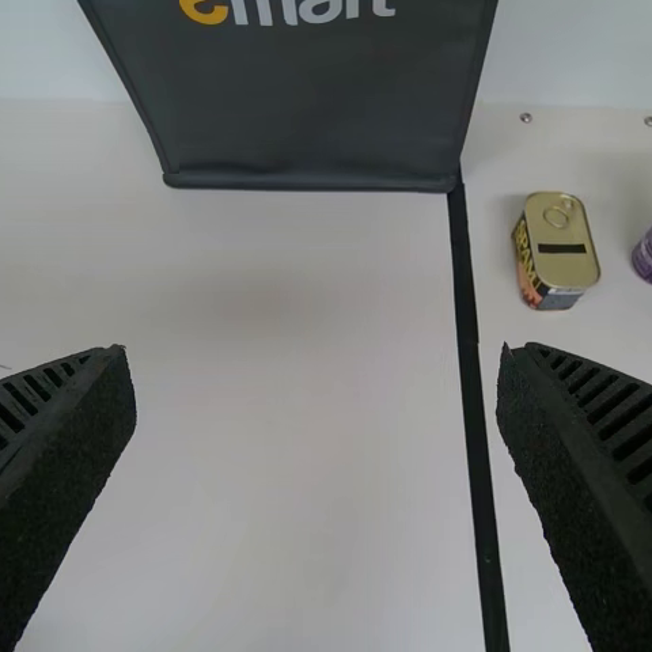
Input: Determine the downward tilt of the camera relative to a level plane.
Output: 65°
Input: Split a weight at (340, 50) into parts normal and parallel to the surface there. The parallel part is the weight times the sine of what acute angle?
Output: 87°
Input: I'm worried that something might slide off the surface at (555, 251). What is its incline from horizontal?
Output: 3°
